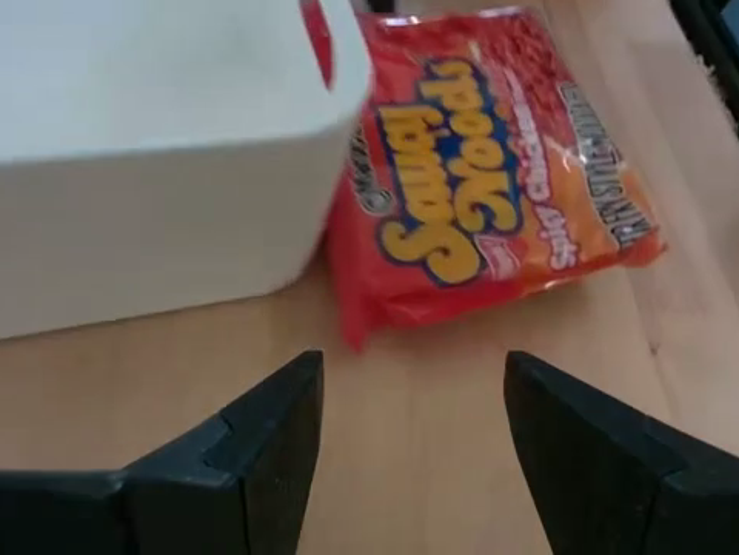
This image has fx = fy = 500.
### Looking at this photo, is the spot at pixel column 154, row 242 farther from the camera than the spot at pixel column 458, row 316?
no

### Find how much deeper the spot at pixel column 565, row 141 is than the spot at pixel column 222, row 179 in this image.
approximately 72mm

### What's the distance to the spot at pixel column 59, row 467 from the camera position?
approximately 139mm

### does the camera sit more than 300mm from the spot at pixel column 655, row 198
no

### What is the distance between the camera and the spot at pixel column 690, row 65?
approximately 293mm

